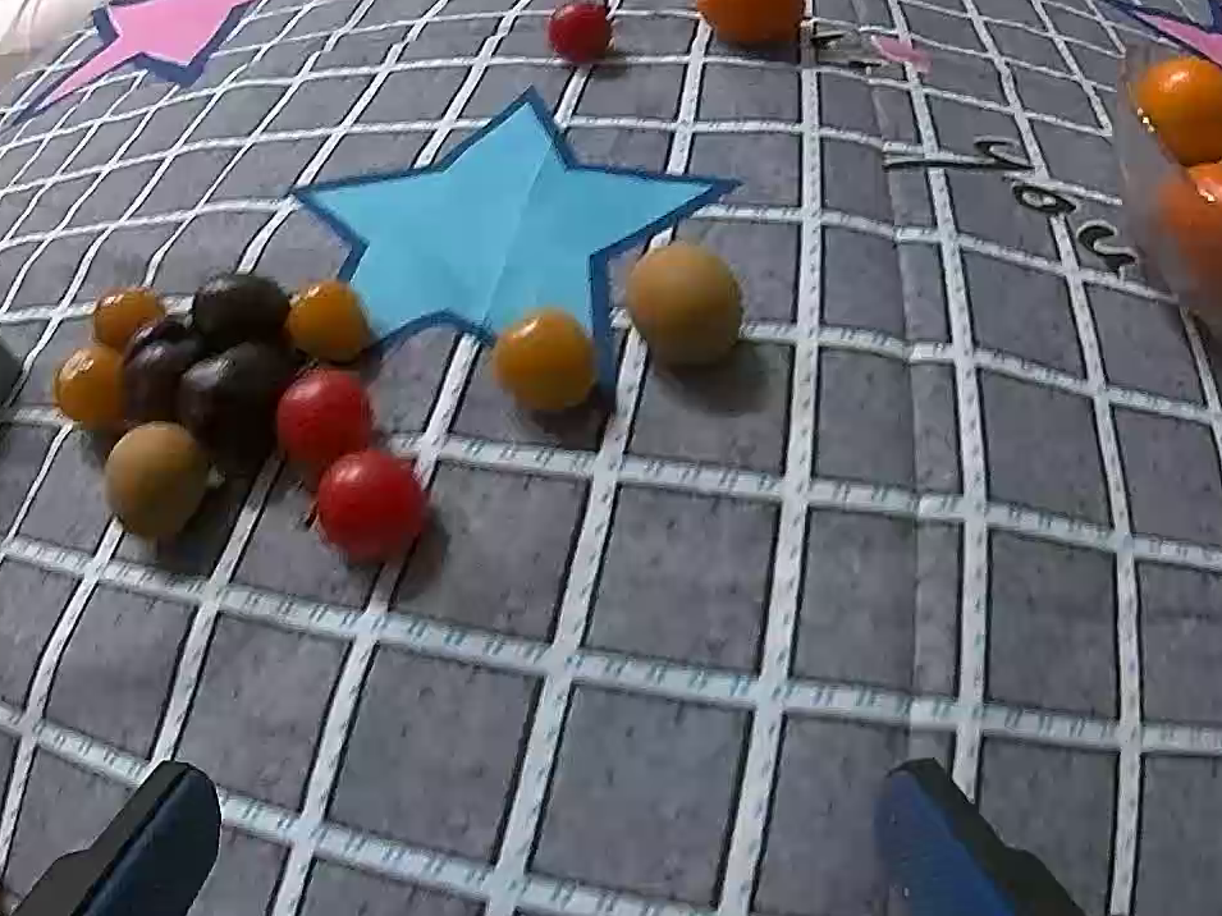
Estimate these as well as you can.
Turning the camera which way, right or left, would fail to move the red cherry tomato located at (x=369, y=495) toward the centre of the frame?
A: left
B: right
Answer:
B: right
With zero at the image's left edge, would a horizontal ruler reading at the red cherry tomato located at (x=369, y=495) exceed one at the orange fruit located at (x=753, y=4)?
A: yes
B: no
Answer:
B: no
